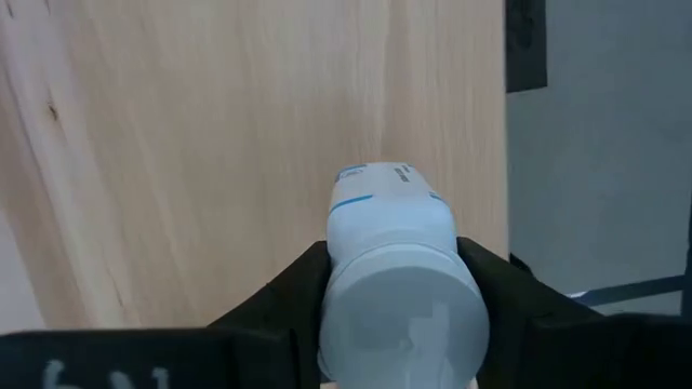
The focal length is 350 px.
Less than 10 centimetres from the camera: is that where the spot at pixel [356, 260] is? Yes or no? yes
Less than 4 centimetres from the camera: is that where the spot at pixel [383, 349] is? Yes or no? no
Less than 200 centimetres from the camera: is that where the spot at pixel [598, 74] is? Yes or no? yes
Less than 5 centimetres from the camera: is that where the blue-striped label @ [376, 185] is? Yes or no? no
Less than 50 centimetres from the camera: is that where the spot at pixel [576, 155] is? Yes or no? no
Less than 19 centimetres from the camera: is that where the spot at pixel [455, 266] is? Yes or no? yes
